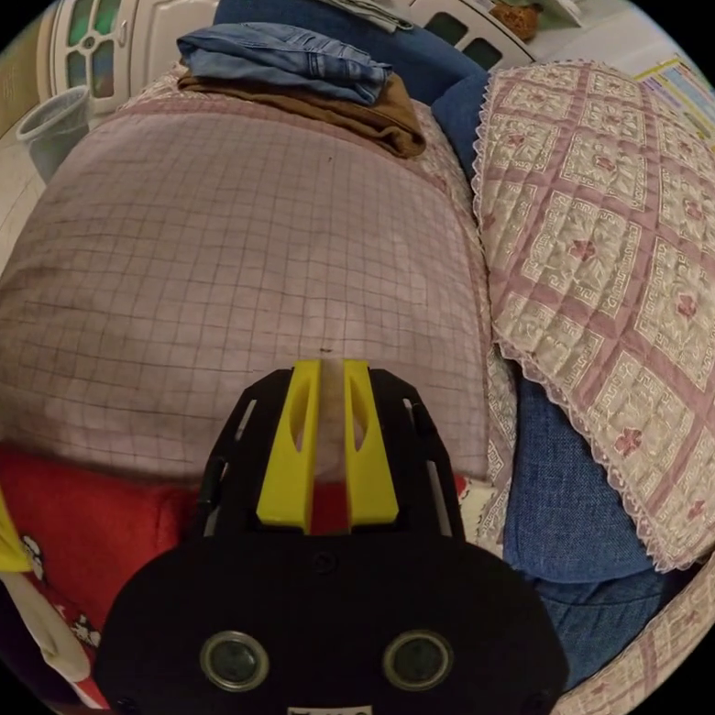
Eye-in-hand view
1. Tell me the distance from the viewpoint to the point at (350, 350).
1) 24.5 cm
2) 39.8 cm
1)
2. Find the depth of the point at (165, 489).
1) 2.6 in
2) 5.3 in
2)
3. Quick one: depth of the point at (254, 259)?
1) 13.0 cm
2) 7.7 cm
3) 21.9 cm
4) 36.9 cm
3)
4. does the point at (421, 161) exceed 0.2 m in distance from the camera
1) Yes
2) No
1)
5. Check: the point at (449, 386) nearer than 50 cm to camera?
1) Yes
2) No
1)
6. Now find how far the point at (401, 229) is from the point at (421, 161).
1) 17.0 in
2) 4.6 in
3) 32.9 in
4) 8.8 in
4)
